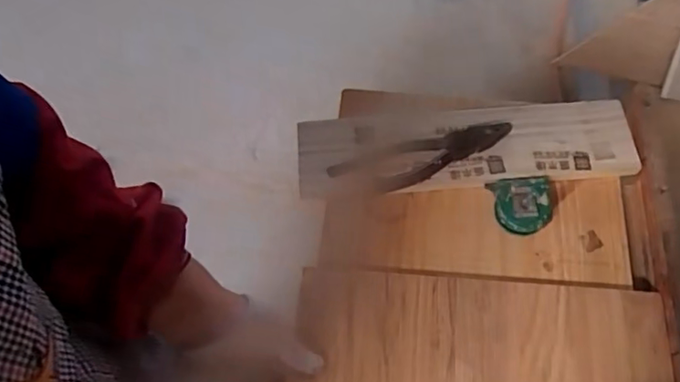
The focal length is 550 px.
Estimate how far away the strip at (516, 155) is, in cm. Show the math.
Opposite edges: (297, 160), (630, 136)
Actual size ≈ 36.7 cm
Size in pixels = sqrt((630 - 297)^2 + (160 - 136)^2) = 334 px
Depth = focal length * actual size / size in pixels = 550 * 36.7 / 334 = 60.4 cm
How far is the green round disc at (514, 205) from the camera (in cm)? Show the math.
Opposite edges: (484, 187), (550, 187)
Actual size ≈ 6.9 cm
Size in pixels = 550 - 484 = 66 px
Depth = focal length * actual size / size in pixels = 550 * 6.9 / 66 = 57.5 cm
